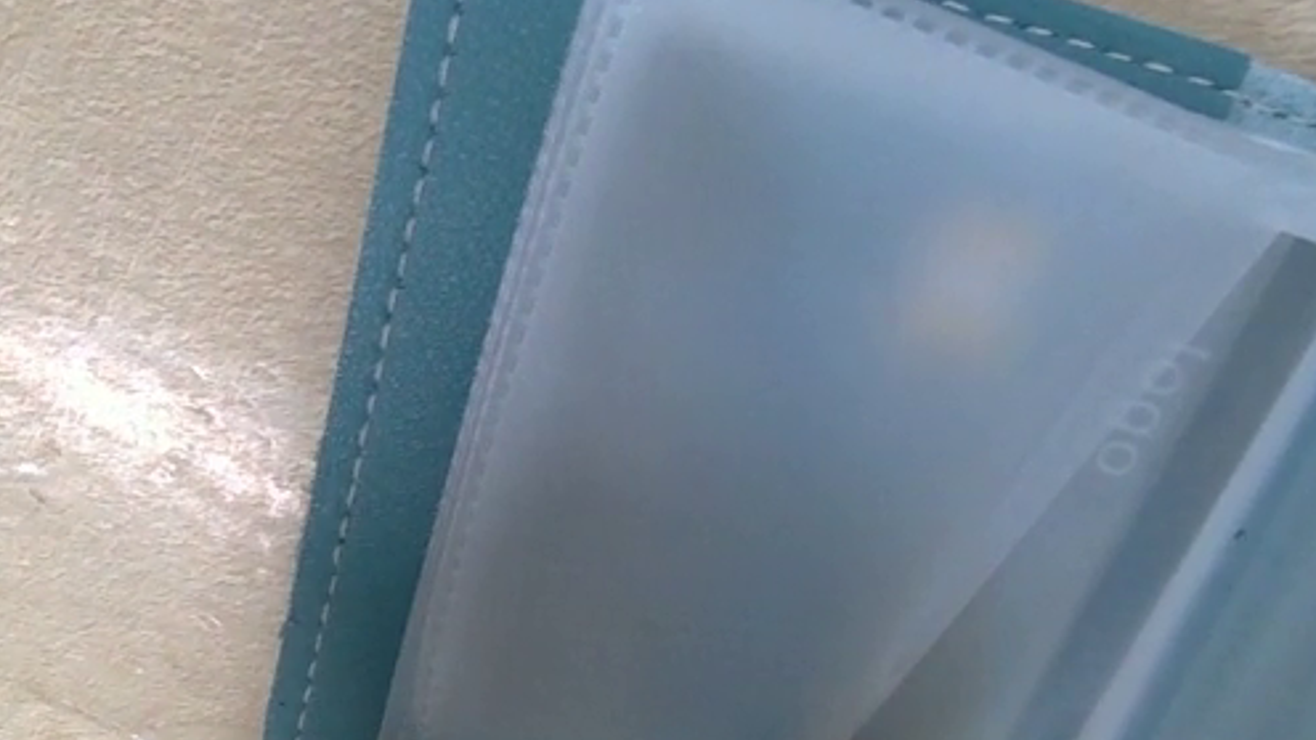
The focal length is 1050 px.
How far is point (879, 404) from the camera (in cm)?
8.2
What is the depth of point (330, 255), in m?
0.088
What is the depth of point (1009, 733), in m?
0.093
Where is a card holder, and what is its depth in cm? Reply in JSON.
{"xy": [911, 343], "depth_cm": 8.1}
